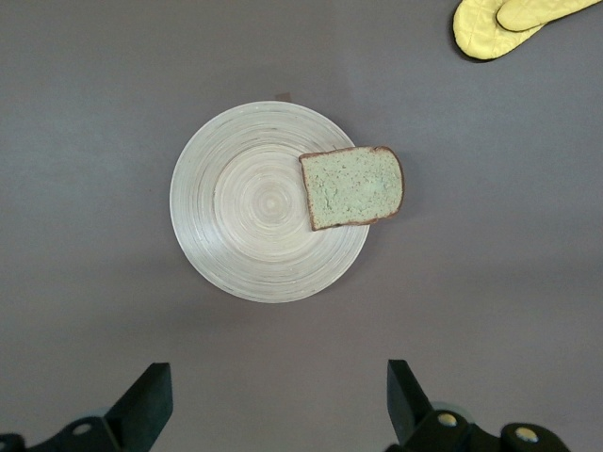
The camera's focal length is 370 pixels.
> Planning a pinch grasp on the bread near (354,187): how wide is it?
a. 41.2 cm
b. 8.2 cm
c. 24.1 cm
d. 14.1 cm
d
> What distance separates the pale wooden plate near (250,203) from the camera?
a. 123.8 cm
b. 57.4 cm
b
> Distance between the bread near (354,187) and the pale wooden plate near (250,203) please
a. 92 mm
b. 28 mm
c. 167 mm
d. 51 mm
c
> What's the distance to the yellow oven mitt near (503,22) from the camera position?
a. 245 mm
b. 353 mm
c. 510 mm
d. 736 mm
c
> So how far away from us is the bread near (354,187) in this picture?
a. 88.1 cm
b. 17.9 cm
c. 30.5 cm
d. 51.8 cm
d
